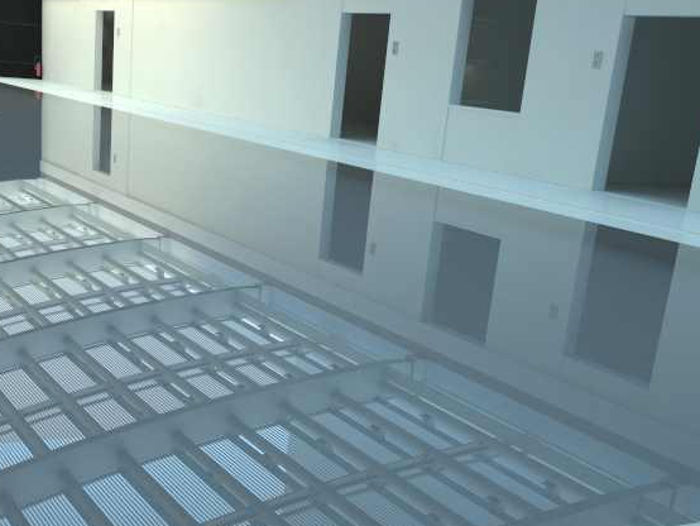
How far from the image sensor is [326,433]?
4.56 meters

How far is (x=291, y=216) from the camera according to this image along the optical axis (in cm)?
1103

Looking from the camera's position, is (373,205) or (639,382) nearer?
(639,382)

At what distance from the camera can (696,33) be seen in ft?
58.5

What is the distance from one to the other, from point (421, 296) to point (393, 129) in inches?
511

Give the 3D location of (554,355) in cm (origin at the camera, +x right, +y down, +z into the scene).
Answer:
(115, 53, 632)

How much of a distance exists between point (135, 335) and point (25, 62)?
117 feet

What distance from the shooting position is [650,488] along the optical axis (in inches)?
169

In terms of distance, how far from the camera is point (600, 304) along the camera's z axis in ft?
26.3

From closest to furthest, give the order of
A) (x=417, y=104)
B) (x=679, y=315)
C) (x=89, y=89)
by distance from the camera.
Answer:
(x=679, y=315), (x=417, y=104), (x=89, y=89)

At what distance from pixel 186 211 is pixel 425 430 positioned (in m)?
6.39

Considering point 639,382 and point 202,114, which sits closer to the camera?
point 639,382

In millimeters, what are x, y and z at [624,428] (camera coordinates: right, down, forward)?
(1248, 749, 5061)

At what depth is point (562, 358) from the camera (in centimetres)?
628

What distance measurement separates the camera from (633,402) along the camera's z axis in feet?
18.1

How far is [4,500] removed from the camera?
3517 mm

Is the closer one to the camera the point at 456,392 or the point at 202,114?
the point at 456,392

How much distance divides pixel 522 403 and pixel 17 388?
235 cm

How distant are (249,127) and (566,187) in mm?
9125

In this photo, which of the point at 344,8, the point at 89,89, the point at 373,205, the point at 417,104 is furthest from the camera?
the point at 89,89

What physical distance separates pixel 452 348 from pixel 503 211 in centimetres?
696

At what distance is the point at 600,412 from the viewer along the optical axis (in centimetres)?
527

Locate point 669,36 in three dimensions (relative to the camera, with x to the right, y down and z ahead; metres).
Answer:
(4.66, -3.23, 17.58)
